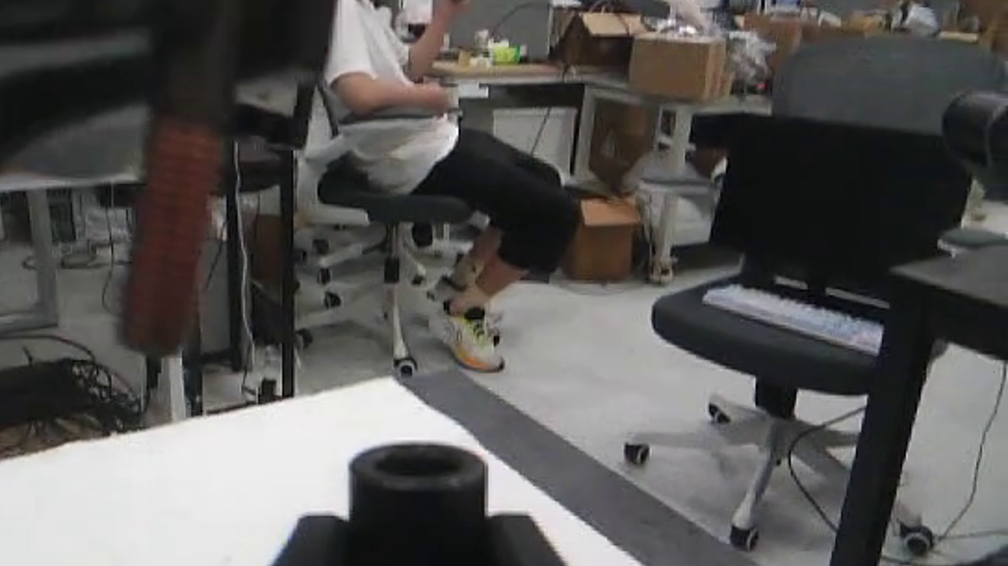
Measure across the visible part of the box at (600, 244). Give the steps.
Real size ≈ 31.0 cm
Edge pixels: (594, 281), (608, 199)
Size in the image = sqrt((608 - 594)^2 + (281 - 199)^2) = 83 px
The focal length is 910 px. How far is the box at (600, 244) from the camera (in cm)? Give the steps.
Depth = focal length * real size / size in the image = 910 * 31.0 / 83 = 339.9 cm
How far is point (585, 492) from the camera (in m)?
0.675
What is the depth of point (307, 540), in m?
0.107
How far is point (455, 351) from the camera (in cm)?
270.4
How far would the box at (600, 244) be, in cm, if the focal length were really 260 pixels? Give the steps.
Depth = focal length * real size / size in the image = 260 * 31.0 / 83 = 97.1 cm
